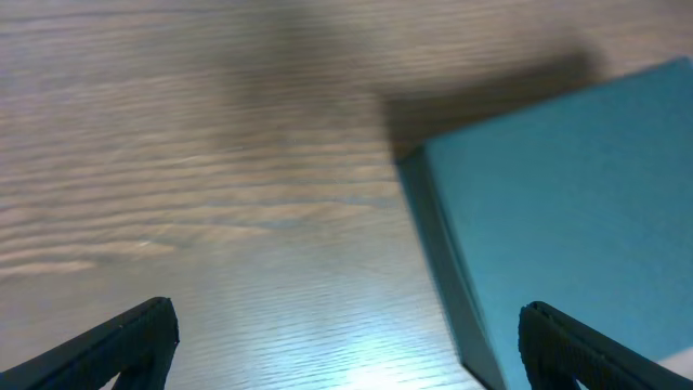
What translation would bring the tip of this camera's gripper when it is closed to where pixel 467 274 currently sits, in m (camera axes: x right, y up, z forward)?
(0.072, -0.014, 0.116)

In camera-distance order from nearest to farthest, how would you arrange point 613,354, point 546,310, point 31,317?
point 613,354, point 546,310, point 31,317

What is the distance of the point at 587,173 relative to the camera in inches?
8.77

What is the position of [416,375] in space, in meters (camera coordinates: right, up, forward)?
(0.054, -0.147, 0.286)

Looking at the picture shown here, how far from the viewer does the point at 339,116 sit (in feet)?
0.971

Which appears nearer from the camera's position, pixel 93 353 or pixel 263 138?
pixel 93 353

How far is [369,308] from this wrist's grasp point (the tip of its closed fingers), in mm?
201

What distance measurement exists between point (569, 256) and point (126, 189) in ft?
1.049

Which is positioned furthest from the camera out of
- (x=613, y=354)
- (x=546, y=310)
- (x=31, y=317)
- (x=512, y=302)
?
(x=31, y=317)

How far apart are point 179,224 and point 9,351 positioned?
0.148 metres

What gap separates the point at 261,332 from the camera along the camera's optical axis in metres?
0.276

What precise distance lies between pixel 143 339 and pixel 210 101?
0.793 ft

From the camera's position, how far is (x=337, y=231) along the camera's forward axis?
289mm

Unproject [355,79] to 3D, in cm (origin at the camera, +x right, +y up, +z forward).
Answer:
(0.5, 9.9, 30.0)

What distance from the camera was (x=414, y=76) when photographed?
30.6 cm

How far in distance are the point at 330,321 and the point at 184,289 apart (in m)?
0.117

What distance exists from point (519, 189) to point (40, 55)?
36.9 cm

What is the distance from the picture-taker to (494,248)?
0.699ft

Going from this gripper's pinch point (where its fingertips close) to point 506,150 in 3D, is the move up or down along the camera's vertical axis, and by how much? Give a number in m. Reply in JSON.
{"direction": "up", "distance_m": 0.062}

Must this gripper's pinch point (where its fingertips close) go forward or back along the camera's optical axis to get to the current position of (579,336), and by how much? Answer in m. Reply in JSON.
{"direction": "back", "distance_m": 0.023}

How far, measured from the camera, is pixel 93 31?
280 mm

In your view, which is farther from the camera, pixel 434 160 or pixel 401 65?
pixel 401 65

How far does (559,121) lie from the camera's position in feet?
0.734

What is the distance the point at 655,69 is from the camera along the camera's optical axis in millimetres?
237

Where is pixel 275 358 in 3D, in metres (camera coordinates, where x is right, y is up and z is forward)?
(-0.059, -0.128, 0.276)

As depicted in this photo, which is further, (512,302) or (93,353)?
(512,302)
